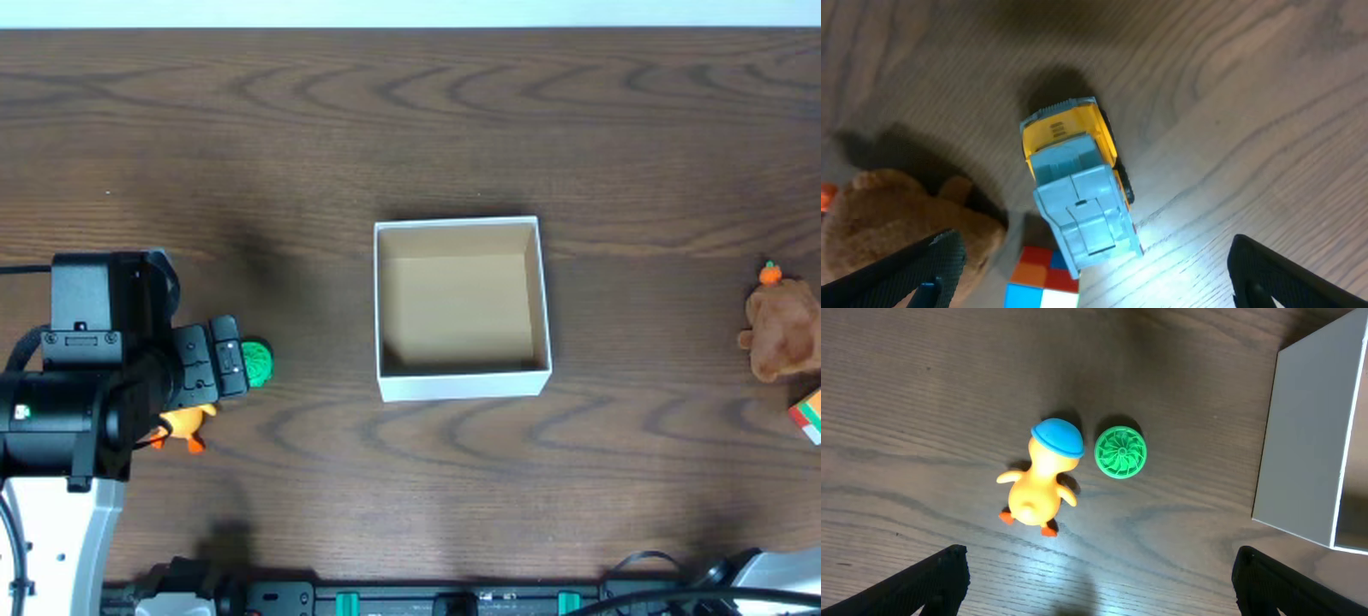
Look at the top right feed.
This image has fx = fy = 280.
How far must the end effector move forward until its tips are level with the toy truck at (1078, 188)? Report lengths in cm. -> It's 5.7 centimetres.
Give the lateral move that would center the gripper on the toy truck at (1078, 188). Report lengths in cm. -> 0.7 centimetres to the left, roughly.
